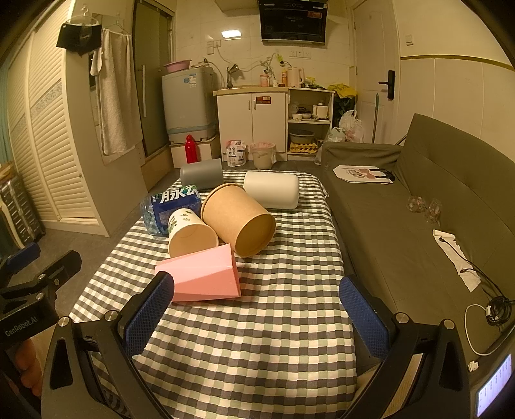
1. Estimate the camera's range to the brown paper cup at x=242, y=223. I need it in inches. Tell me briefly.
The z-distance from the camera to the brown paper cup at x=242, y=223 is 9.9in.
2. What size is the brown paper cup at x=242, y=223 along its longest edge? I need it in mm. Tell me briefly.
The physical length of the brown paper cup at x=242, y=223 comes to roughly 116mm.
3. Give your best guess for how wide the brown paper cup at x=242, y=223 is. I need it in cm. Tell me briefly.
To grasp the brown paper cup at x=242, y=223, the gripper must open about 7.0cm.
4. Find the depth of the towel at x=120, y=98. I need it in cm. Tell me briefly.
The towel at x=120, y=98 is at a depth of 97.3cm.
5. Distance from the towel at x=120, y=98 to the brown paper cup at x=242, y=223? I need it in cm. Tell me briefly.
The estimated distance from the towel at x=120, y=98 to the brown paper cup at x=242, y=223 is 146.2cm.
